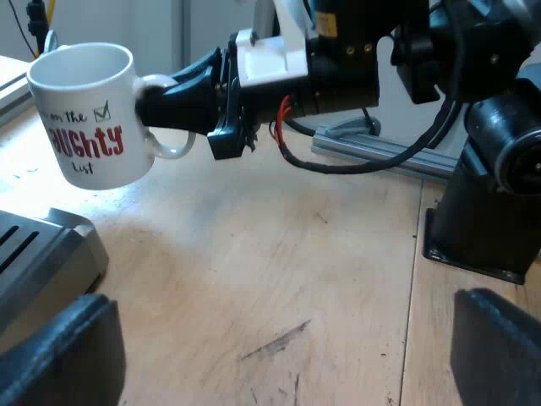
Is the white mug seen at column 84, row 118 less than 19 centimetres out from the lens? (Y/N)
N

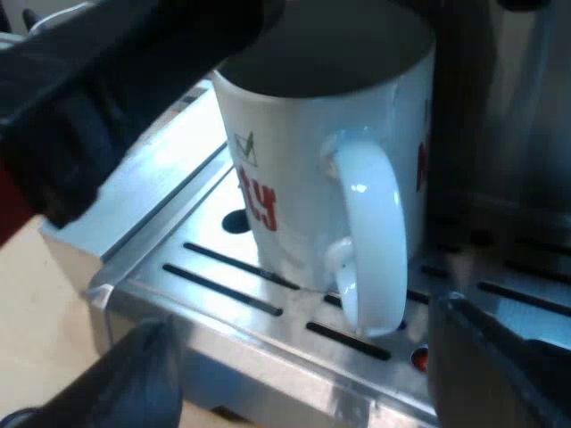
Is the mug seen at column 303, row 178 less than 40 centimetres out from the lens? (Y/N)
Y

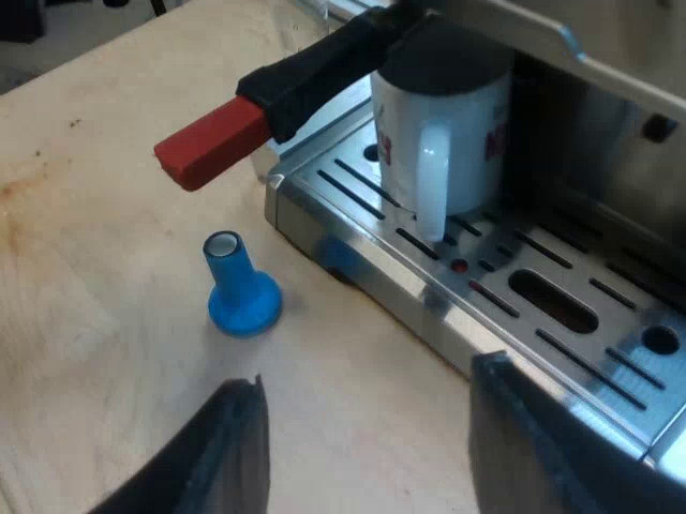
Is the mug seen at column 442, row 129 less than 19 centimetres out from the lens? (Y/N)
N

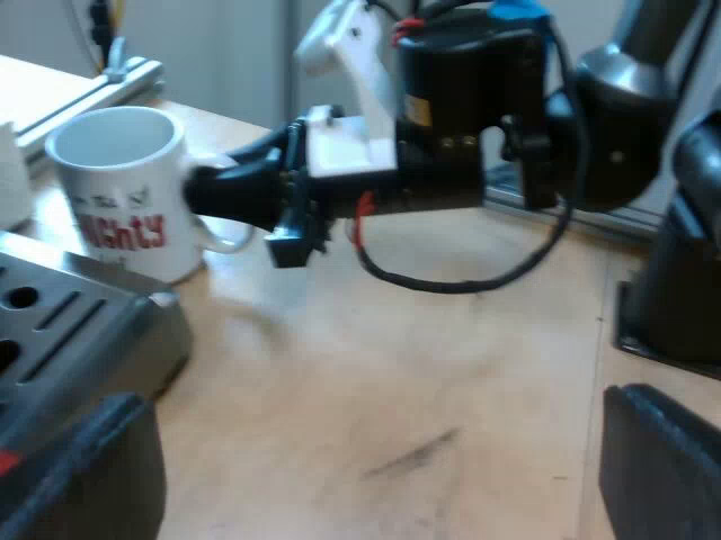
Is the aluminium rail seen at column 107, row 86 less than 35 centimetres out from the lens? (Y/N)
N

